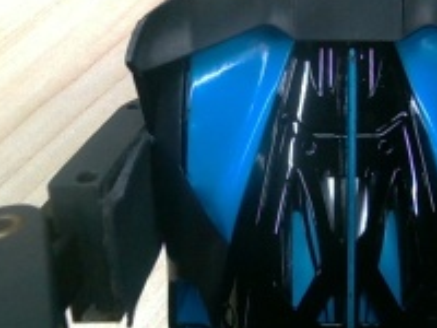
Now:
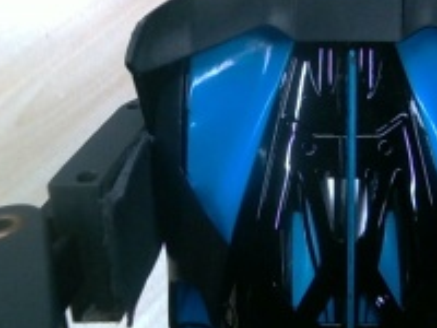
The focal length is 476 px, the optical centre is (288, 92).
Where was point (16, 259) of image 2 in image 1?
on the gripper
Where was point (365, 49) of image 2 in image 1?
moved
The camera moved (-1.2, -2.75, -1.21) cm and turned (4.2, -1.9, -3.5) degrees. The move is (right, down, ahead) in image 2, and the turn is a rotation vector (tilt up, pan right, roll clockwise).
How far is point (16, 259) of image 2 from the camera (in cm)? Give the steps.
In image 1: it moves with the camera, so can't triangulate
Depth ≈ 5.7 cm
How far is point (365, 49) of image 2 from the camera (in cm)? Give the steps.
In image 1: it moved, so can't triangulate
Depth ≈ 7.5 cm
